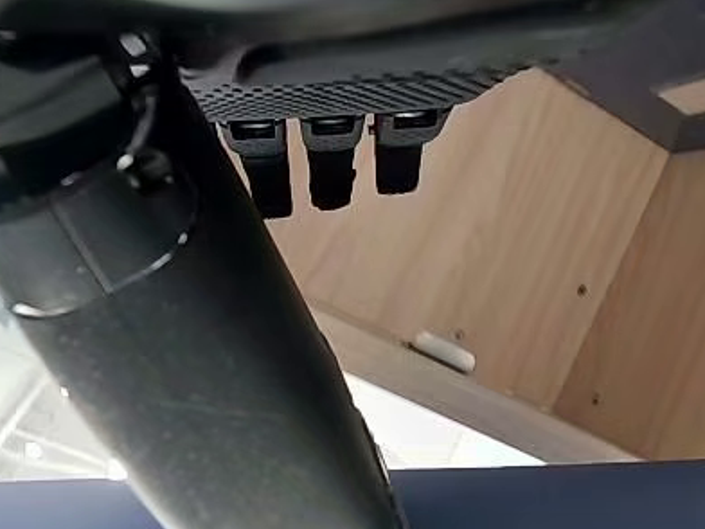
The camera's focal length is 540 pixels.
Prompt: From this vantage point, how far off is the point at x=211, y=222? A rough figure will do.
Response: About 0.06 m

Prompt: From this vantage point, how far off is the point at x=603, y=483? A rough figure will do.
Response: About 0.13 m

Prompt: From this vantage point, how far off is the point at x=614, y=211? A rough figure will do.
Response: About 0.63 m

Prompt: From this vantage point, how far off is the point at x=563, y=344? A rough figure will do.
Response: About 0.61 m

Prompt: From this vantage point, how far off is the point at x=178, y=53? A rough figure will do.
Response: About 0.06 m

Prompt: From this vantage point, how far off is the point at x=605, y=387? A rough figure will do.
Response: About 0.58 m

